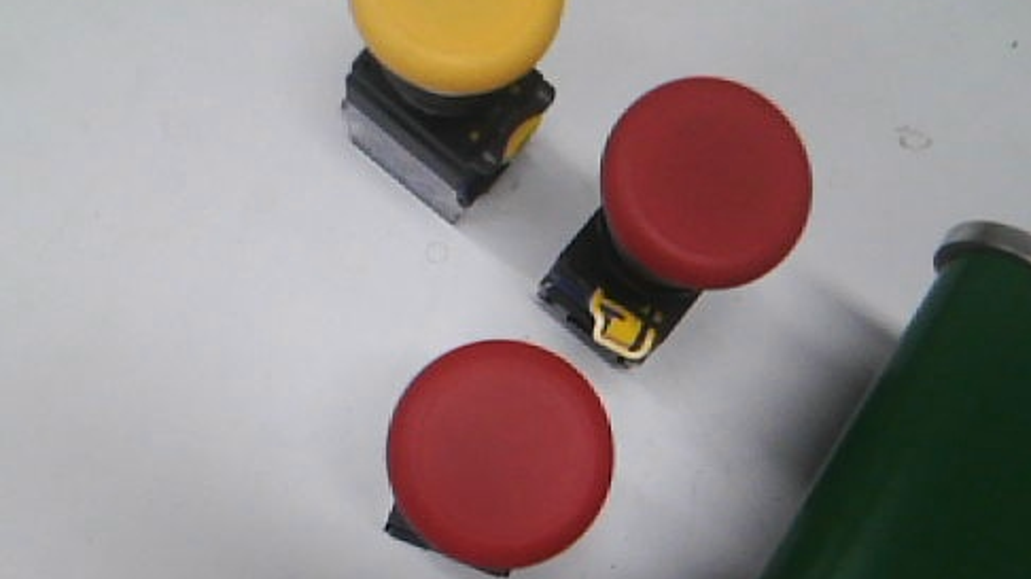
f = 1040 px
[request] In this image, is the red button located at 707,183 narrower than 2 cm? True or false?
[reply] False
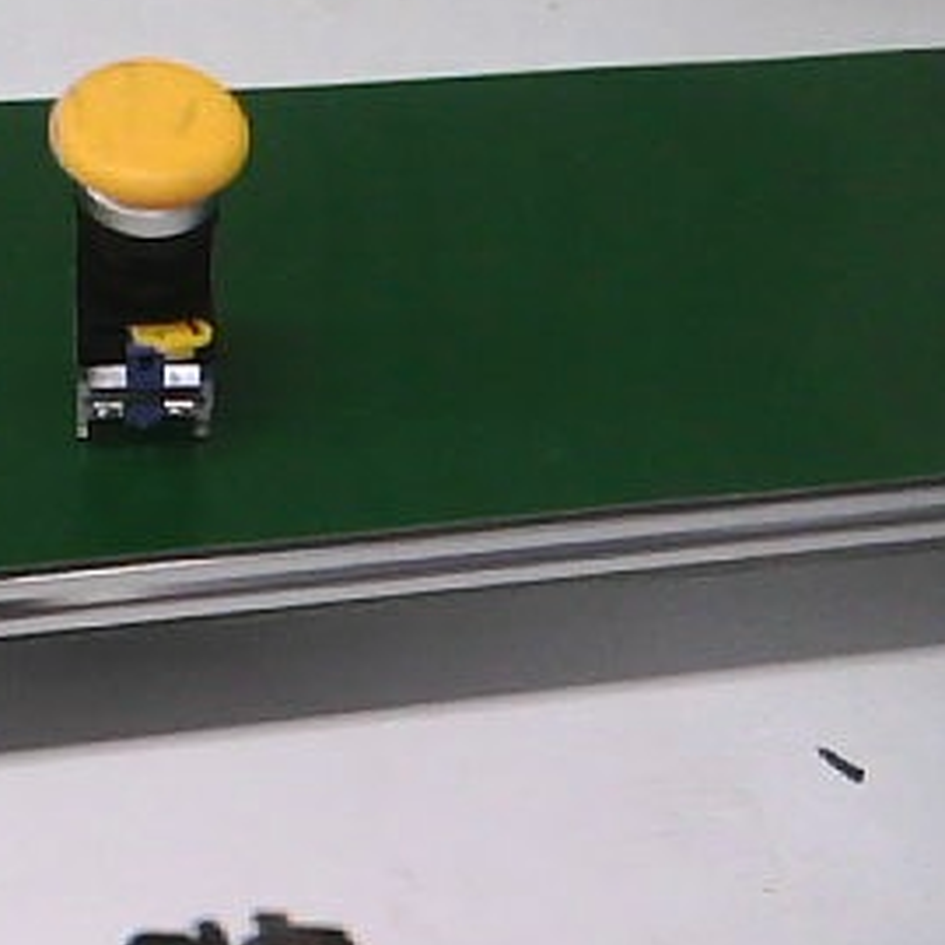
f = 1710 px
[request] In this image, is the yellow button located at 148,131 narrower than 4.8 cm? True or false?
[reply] True
